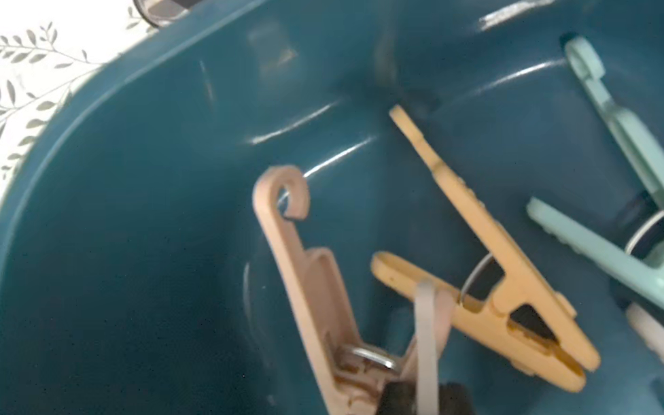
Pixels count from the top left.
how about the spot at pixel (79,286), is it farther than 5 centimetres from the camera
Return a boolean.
true

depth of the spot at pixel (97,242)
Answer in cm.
10.9 centimetres

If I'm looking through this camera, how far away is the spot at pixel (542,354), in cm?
10.0 centimetres

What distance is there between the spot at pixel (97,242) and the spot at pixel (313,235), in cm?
5.2 centimetres

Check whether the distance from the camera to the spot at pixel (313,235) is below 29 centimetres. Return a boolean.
true

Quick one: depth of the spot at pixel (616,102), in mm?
102 millimetres

